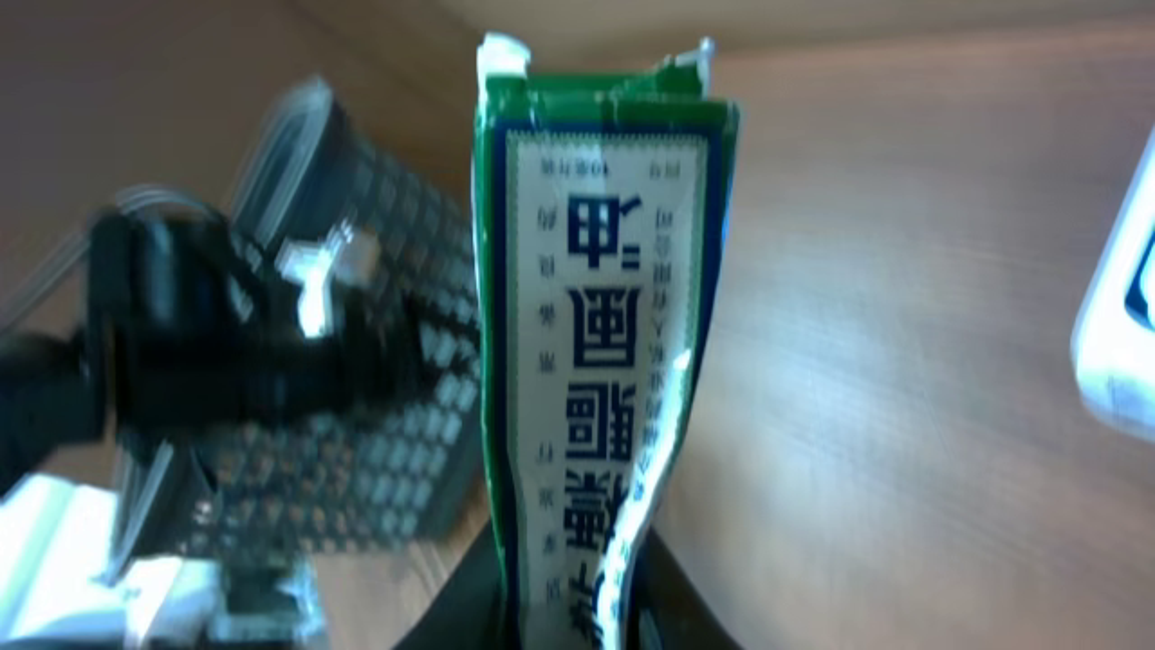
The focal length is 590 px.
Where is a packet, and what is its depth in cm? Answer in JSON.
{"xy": [603, 147], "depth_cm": 5.6}
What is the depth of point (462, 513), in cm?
60.3
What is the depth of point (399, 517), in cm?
56.8
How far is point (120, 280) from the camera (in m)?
0.290
